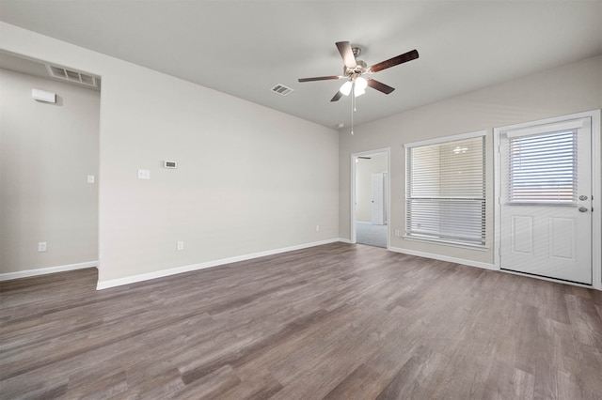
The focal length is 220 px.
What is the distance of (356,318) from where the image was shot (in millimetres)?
2123

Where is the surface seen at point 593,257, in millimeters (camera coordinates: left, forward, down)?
(-3702, 2820, 733)

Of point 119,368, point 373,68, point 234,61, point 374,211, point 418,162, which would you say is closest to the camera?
point 119,368

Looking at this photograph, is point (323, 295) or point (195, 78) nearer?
point (323, 295)

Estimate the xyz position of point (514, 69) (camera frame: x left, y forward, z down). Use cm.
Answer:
(-297, 309, -181)

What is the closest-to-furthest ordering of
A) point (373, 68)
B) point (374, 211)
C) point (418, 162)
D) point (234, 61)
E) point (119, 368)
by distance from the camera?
point (119, 368), point (373, 68), point (234, 61), point (418, 162), point (374, 211)

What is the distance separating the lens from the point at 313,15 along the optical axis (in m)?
2.18

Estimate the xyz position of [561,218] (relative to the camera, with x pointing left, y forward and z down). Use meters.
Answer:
(-3.55, 3.04, 0.25)

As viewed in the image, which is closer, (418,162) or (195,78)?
(195,78)

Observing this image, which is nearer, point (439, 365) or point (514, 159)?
point (439, 365)

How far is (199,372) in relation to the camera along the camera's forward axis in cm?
148

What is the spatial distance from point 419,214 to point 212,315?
4.10 metres

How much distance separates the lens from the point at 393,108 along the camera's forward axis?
4398 mm

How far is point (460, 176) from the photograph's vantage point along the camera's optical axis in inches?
158

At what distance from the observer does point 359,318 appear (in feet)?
6.97

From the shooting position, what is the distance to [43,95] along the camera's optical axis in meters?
3.22

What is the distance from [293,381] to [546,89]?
473 centimetres

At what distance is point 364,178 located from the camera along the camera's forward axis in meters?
9.86

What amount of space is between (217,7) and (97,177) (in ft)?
11.2

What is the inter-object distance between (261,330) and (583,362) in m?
2.36

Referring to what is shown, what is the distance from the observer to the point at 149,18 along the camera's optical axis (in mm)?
2258

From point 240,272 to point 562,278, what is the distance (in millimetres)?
4506

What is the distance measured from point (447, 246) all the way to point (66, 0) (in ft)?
19.4
